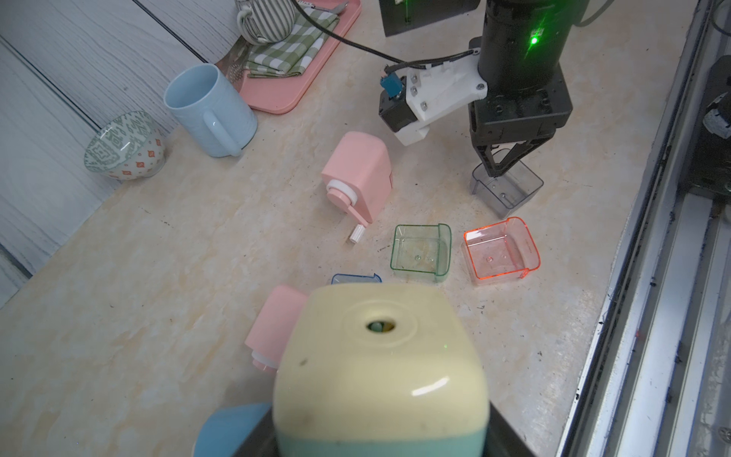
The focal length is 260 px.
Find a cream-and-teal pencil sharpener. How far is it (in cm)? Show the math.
Pixel: (382, 384)
Endpoints: (278, 370), (482, 370)
Span in pixels = 482 − 278 = 204 px
Actual span ≈ 4.7 cm
Depth = focal length × actual span ÷ span in pixels = 260 × 4.7 ÷ 204 = 6.0 cm
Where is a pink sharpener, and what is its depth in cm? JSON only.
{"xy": [267, 338], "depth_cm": 22.8}
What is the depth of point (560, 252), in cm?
26.7
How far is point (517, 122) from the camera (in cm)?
18.9
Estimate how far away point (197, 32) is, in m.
0.455
